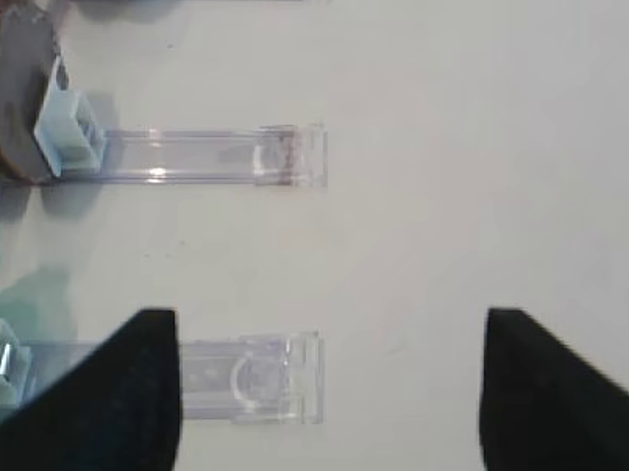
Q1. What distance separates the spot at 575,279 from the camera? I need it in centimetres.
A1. It's about 33.8 centimetres away.

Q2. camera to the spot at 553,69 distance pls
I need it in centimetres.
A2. I'd estimate 41.4 centimetres.

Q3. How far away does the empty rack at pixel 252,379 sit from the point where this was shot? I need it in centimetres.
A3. 31.0 centimetres from the camera.

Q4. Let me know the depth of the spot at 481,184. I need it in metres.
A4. 0.367 metres.

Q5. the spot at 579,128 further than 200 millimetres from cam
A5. yes

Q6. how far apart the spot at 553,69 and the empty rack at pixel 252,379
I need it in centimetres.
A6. About 24.0 centimetres, straight-line.

